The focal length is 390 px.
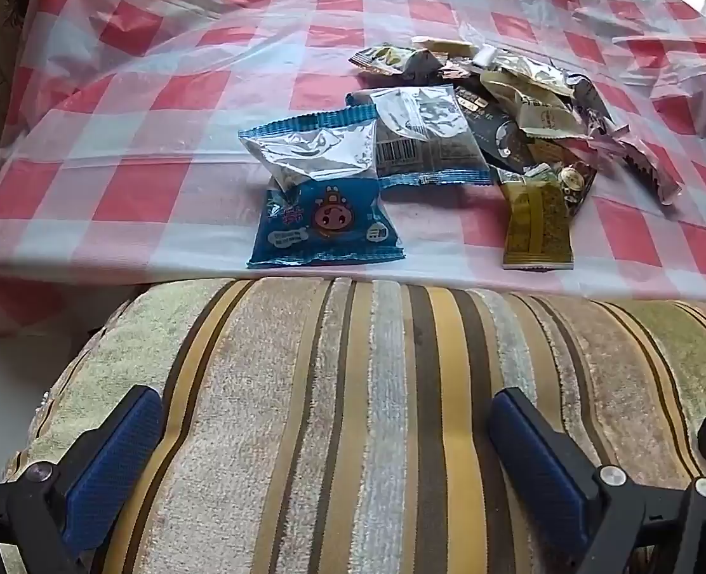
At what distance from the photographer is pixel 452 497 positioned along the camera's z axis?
0.293 ft

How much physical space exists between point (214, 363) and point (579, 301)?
0.15 metres

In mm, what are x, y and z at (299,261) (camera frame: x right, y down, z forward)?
(-26, -12, 190)

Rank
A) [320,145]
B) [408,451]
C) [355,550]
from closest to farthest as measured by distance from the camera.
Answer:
[355,550] → [408,451] → [320,145]

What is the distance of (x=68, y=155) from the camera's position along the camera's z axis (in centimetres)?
22.4

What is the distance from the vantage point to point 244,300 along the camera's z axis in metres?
0.15

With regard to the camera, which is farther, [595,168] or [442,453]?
[595,168]

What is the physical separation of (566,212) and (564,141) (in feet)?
0.29

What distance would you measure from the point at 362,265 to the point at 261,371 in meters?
0.09

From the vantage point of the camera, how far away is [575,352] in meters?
0.12

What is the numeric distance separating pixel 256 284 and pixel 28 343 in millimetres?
250

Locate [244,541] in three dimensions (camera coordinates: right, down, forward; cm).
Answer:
(-2.5, 6.1, 7.6)

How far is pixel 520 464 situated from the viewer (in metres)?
0.09

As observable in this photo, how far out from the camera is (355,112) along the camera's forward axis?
215 millimetres

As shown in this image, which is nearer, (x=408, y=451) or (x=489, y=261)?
(x=408, y=451)

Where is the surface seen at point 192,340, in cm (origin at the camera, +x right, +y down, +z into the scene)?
(-5.7, 1.9, 13.0)

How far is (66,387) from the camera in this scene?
11.2 centimetres

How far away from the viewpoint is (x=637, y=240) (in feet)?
0.76

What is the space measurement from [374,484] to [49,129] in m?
0.34

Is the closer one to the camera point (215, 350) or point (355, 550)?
point (355, 550)

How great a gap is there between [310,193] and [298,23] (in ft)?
0.94

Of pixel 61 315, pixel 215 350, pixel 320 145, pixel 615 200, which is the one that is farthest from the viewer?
pixel 615 200

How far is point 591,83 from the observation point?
286mm
